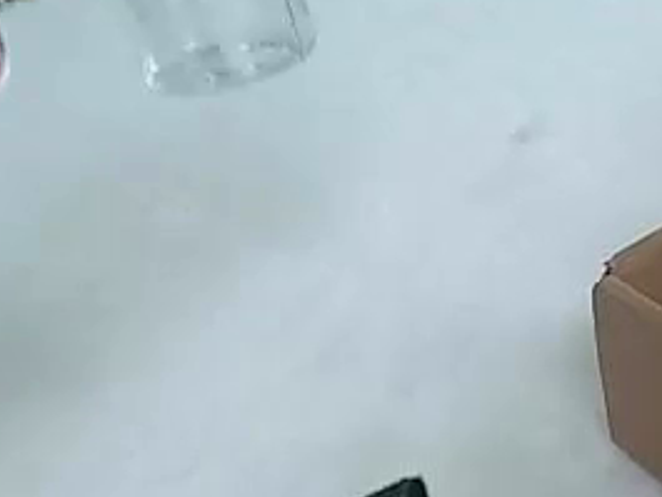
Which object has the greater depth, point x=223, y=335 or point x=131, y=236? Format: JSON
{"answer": "point x=131, y=236"}
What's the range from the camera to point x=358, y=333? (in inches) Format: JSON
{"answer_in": 13.2}
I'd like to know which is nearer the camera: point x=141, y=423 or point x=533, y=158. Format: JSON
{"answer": "point x=141, y=423"}
